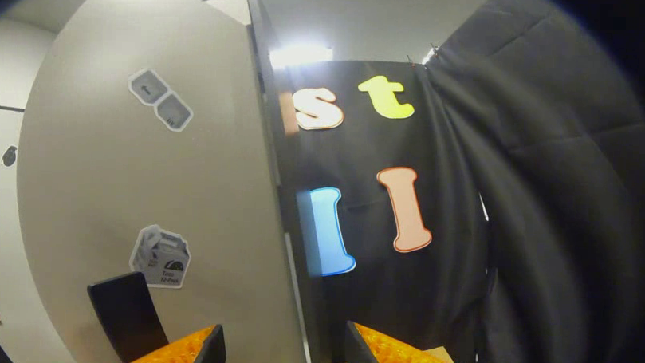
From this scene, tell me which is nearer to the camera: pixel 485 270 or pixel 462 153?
pixel 485 270

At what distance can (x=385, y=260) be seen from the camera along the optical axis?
75.7 centimetres

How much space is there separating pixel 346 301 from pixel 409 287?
0.228 meters

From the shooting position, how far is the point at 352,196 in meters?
0.799

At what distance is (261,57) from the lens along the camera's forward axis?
29.9 centimetres

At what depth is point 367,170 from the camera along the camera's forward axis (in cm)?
84.3

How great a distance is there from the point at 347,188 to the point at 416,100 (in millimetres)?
579

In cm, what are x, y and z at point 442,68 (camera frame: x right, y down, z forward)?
(52.7, -56.3, 89.4)

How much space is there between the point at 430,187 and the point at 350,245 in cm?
38.6

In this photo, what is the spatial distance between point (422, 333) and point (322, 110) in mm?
986

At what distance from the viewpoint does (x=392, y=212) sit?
0.802 m

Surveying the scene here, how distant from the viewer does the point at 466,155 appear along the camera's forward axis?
86.5 cm

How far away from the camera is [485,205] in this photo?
30.71 inches

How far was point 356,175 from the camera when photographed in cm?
82.9

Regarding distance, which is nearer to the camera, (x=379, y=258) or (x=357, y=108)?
(x=379, y=258)

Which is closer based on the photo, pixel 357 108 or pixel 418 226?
pixel 418 226

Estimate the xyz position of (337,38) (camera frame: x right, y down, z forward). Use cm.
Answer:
(11.1, -83.4, 110.5)

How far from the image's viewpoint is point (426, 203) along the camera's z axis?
84.3cm

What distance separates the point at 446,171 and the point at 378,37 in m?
0.827

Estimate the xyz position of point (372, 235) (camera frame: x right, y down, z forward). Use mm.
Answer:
(162, 188, 771)

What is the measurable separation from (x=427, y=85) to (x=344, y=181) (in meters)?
0.690
